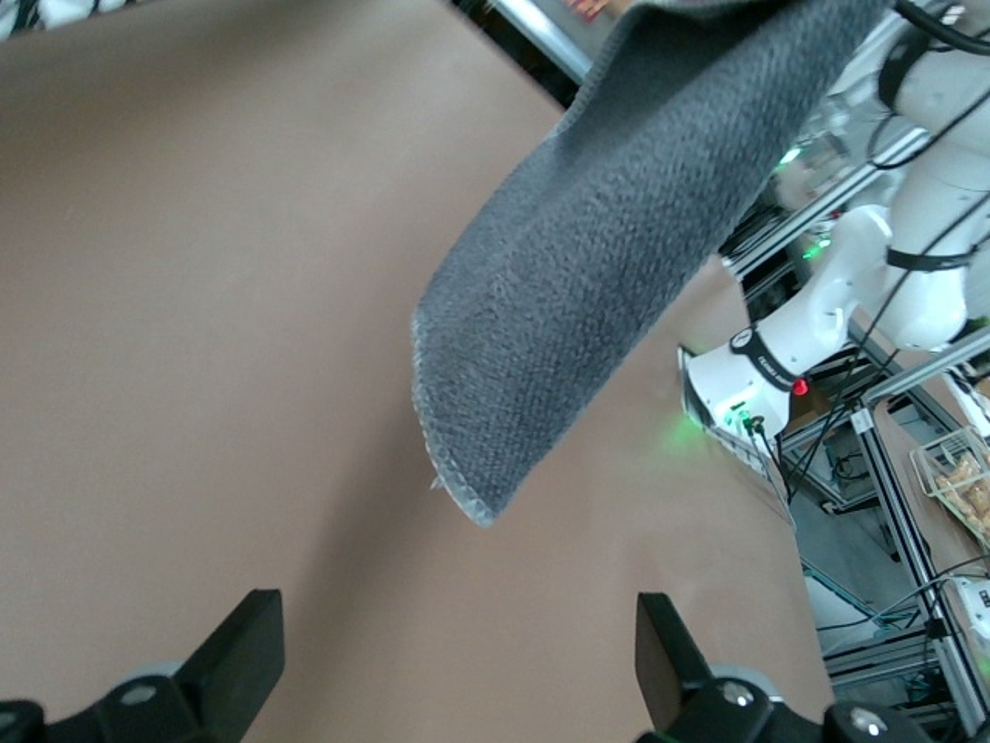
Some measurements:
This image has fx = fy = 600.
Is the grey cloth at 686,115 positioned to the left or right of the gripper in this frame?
My answer: right.

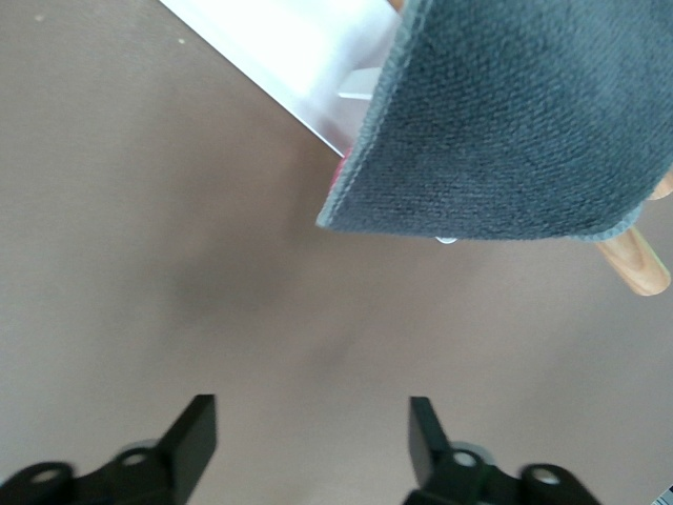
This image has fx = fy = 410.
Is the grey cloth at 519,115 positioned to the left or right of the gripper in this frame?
My answer: right.

